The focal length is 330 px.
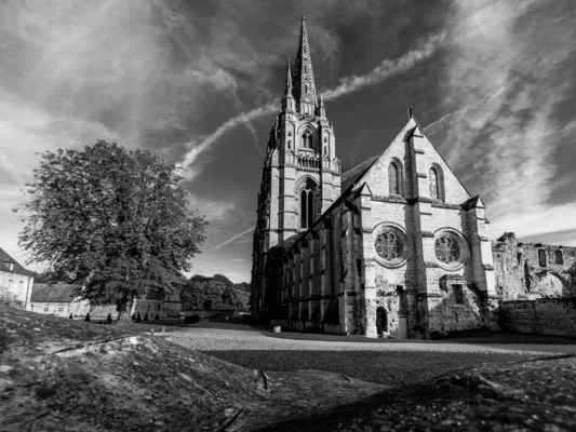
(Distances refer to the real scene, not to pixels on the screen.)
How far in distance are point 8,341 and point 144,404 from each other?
0.89m

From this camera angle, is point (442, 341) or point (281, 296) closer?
point (442, 341)

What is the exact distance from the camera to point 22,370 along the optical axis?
191 cm

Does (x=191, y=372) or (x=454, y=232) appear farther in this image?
(x=454, y=232)

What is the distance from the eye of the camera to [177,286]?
88.2 ft

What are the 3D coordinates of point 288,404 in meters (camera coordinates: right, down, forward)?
(0.00, 1.56, 2.75)

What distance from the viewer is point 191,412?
89.9 inches

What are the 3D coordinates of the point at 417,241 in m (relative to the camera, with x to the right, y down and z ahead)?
(8.98, 1.75, 22.61)

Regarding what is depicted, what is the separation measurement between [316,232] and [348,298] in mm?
9985

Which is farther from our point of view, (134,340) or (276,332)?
(276,332)

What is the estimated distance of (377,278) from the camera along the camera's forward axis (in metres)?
21.6

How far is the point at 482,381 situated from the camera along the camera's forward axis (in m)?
1.66

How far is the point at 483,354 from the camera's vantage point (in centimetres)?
1031

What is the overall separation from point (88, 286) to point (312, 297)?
654 inches

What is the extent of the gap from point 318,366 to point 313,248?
21264mm

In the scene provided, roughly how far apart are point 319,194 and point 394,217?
86.6 ft

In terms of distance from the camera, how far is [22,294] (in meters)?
37.3

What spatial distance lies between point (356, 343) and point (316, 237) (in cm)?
1472

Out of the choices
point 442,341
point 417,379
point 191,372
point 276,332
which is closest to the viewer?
point 191,372

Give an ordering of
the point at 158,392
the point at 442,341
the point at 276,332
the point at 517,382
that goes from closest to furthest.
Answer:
the point at 517,382
the point at 158,392
the point at 442,341
the point at 276,332

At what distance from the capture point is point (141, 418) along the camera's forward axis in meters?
2.02

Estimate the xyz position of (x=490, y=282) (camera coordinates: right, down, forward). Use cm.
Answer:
(1378, 452, 2213)

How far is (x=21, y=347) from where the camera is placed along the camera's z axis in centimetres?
206
